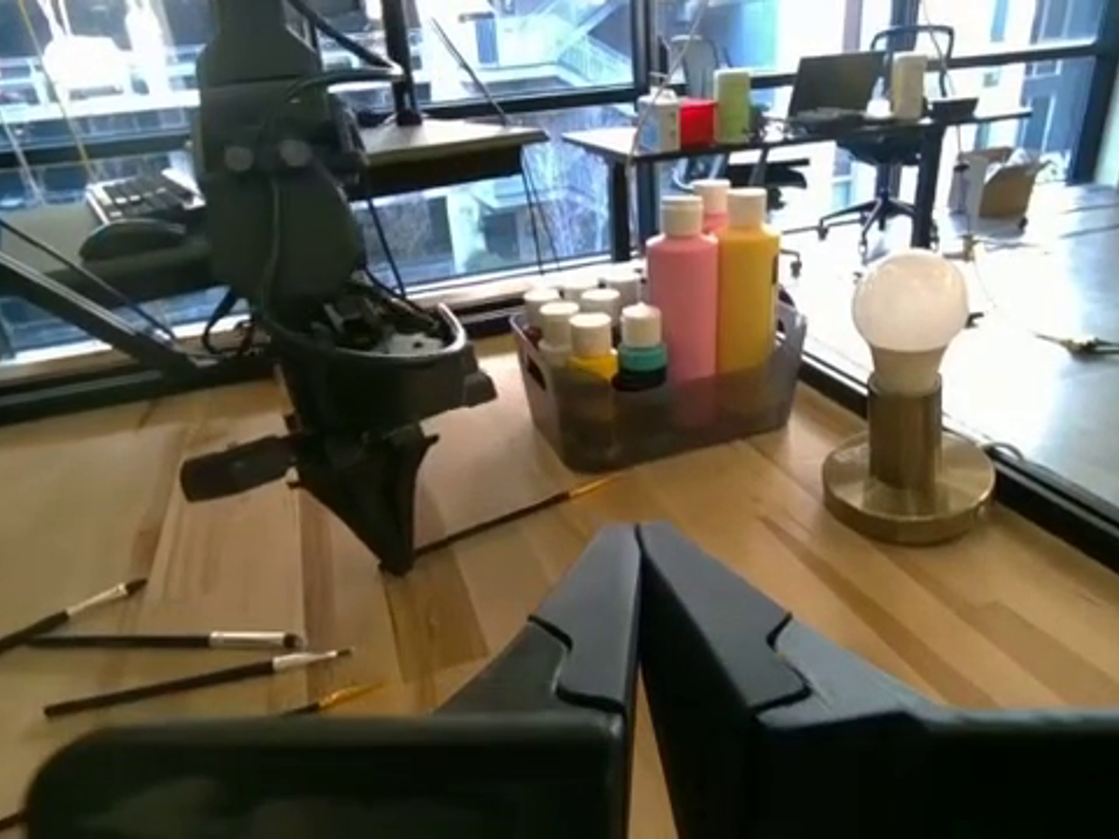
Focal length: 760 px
Determine whether the pink bottle located at 681,252 is narrower than 0.03 m. Reply YES or NO.
NO
Distance, the yellow bottle located at 749,241 to the pink bottle located at 681,252? Tell me briefly.
roughly 0.049 m
Please tell me the depth of the pink bottle located at 681,252 as seen from the camera. Answer in a sentence.
The depth is 0.507 m.
